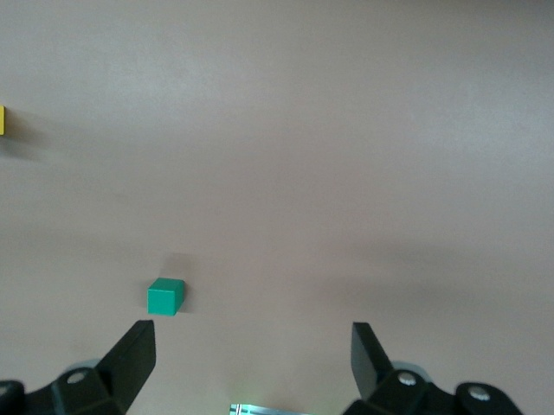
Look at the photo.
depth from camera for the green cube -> Around 58.6 centimeters
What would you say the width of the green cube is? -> Around 6.5 centimeters
